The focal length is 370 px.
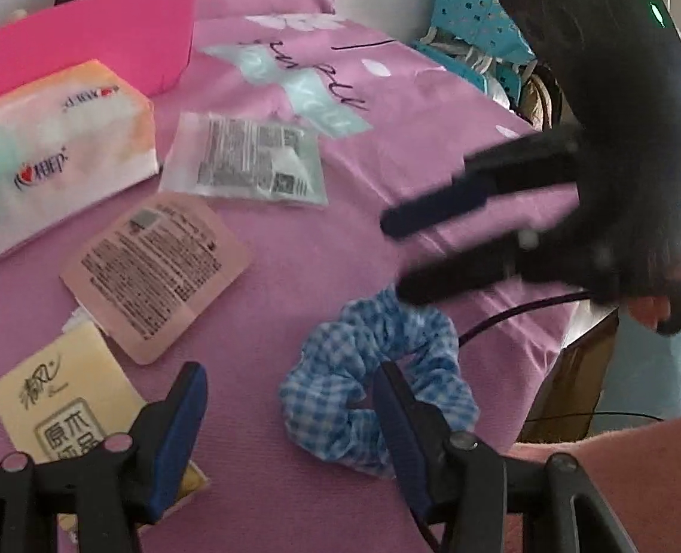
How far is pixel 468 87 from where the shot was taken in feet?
1.326

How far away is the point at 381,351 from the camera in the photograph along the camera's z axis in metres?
0.151

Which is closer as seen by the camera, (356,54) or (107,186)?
(107,186)

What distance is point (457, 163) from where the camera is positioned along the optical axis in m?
0.287

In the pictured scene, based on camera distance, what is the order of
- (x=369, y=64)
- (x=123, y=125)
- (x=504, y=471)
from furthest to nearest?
(x=369, y=64) > (x=123, y=125) > (x=504, y=471)

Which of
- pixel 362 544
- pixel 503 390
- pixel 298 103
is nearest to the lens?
pixel 362 544

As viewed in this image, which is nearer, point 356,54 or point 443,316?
point 443,316

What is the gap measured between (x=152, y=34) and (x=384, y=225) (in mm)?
201

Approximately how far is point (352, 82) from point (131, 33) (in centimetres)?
20.6

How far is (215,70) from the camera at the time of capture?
0.264 meters

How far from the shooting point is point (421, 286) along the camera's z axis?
123 millimetres

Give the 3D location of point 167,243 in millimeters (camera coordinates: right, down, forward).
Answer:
(-74, -15, 146)

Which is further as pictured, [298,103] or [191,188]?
[298,103]

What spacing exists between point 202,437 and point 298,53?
35.7 cm

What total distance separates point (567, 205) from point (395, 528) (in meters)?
0.336

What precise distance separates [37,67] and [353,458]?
264 millimetres

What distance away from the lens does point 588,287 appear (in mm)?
93

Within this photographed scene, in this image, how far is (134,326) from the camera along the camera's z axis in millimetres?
130

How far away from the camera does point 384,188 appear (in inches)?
9.27

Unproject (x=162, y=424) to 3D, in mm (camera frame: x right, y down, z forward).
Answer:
(-42, 37, 77)

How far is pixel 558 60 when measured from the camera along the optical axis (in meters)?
0.127

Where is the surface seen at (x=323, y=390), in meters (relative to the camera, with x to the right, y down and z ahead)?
(-0.006, 0.042, 0.130)

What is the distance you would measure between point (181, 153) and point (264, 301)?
4.05 inches
